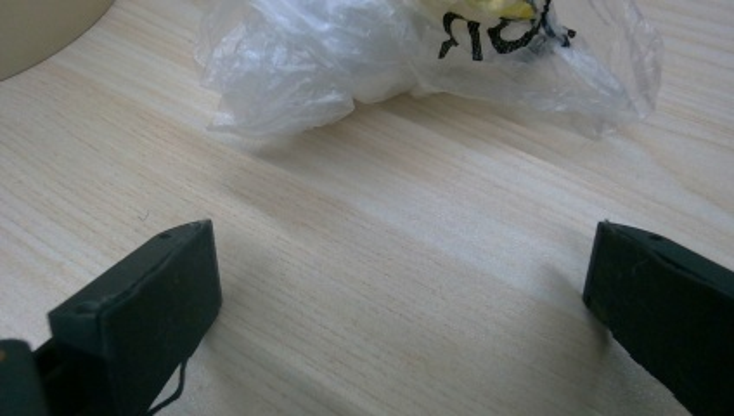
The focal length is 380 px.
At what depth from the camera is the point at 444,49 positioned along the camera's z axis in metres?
0.09

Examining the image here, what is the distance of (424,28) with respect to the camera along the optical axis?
3.54 inches

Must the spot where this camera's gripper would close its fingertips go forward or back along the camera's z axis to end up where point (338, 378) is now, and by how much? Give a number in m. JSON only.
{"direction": "back", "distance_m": 0.022}

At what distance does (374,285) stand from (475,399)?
0.118 feet

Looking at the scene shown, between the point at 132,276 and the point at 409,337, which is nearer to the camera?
the point at 132,276

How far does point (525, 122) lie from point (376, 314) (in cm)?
8.0

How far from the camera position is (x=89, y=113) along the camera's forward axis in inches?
4.99

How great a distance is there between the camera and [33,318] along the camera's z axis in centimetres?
9.7

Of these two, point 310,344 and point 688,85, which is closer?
point 310,344

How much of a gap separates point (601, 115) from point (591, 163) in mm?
15

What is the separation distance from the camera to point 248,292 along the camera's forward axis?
0.10 m

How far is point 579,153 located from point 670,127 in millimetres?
34

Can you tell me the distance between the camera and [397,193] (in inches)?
4.43

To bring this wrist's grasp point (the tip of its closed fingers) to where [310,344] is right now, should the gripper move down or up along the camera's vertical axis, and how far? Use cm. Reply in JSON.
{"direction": "down", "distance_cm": 2.7}

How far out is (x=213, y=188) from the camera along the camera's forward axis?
0.373 feet

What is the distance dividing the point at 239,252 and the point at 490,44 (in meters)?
0.09

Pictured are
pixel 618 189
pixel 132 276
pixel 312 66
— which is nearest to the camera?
pixel 132 276

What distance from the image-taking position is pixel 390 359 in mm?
92

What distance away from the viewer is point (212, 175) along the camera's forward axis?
11.6 cm

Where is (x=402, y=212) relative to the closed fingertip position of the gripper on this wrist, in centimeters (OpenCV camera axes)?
(0.2, -0.5, -0.3)

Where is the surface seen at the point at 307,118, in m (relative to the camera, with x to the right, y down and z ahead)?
(-0.015, -0.022, 0.095)

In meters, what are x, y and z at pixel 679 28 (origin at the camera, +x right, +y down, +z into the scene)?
(0.120, -0.069, 0.144)

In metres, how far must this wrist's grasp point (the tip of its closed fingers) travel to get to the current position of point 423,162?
0.02

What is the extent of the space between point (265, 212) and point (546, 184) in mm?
84

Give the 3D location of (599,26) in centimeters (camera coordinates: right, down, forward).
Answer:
(6.5, -5.0, 10.3)

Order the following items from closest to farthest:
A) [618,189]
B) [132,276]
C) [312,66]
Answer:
[132,276]
[312,66]
[618,189]

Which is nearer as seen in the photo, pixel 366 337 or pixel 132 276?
pixel 132 276
